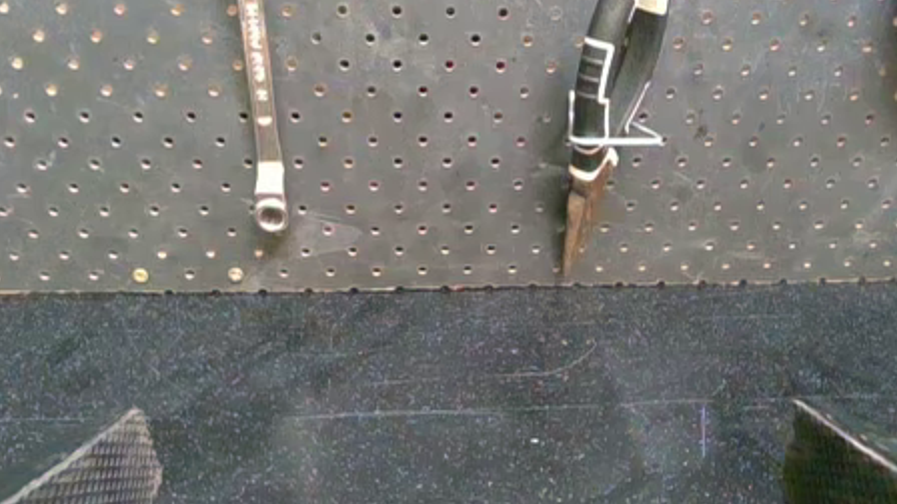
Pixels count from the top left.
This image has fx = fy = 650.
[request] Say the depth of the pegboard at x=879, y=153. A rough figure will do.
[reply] I'd say 36 centimeters.
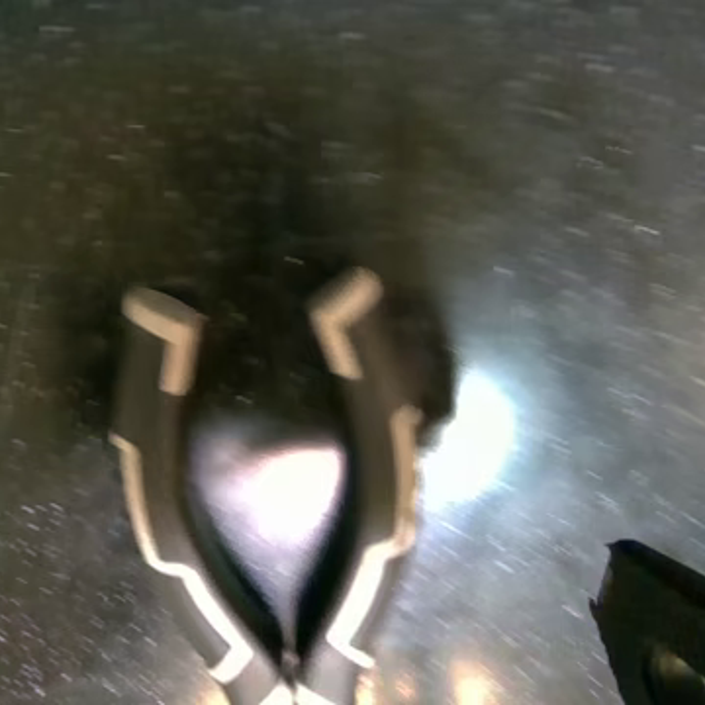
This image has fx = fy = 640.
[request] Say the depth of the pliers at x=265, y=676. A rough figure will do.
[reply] I'd say 12 centimeters.
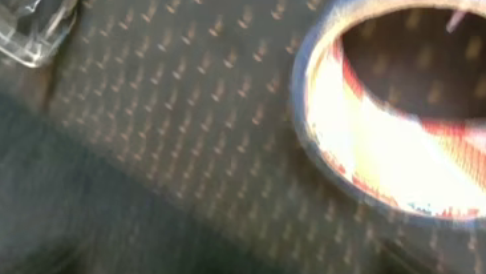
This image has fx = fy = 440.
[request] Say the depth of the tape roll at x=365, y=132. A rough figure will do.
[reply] I'd say 18 centimeters.
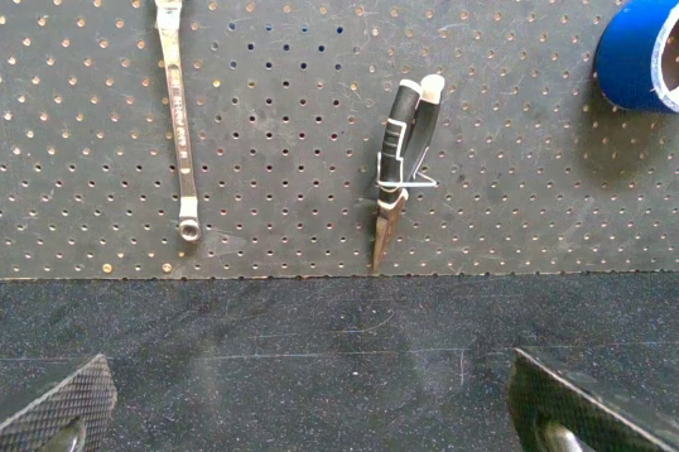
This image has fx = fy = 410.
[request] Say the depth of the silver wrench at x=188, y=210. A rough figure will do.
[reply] I'd say 33 centimeters.
